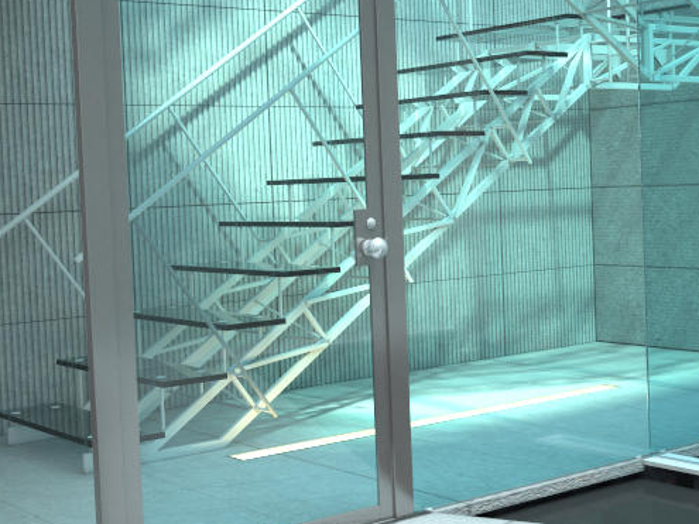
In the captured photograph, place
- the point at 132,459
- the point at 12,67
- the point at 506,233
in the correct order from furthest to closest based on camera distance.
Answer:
the point at 12,67
the point at 506,233
the point at 132,459

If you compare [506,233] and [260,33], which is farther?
[506,233]

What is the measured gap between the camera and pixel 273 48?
299 centimetres

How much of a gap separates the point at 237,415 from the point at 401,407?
0.48 meters

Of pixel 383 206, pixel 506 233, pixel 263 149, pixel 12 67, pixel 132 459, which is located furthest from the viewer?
pixel 12 67

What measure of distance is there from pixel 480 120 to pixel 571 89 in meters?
0.37

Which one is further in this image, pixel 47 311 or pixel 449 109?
pixel 47 311

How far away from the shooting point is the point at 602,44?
144 inches

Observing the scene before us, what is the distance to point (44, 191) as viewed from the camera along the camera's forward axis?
4745mm

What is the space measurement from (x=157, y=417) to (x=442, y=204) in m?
0.97

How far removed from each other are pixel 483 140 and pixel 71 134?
1998mm

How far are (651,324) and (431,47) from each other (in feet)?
3.78

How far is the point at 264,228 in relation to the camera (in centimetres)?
299

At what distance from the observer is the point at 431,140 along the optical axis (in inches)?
129

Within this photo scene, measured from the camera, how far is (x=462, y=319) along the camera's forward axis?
3.36m

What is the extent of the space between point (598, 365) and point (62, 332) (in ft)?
6.99

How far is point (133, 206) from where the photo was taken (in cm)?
279

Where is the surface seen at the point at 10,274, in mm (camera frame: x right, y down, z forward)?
(-1241, 46, 4670)

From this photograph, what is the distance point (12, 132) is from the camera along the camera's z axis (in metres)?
4.66

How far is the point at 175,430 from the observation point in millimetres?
2870

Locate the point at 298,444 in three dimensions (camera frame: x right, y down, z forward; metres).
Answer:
(-0.12, 0.44, 3.07)

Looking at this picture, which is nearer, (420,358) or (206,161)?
(206,161)

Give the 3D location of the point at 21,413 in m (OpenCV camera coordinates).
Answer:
(-1.15, 0.53, 4.48)
